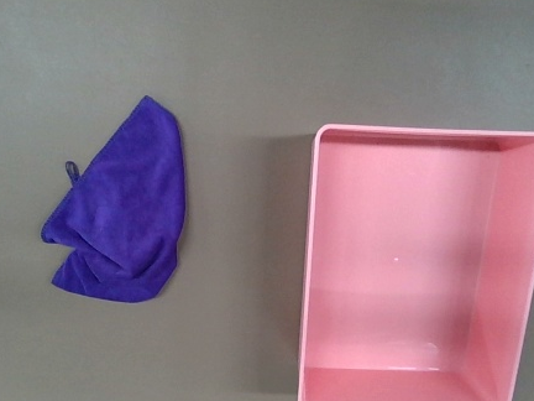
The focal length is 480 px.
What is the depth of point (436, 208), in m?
0.574
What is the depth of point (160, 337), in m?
0.629
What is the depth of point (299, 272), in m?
0.601
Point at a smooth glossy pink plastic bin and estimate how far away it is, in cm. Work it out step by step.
Location: (425, 229)
Endpoints: (305, 268), (532, 280)
Size in the image = √((532 − 305)² + (280 − 268)²) = 227 px
True size ≈ 24.8 cm
Distance = focal length × true size / size in the image = 480 × 24.8 / 227 = 52.4 cm
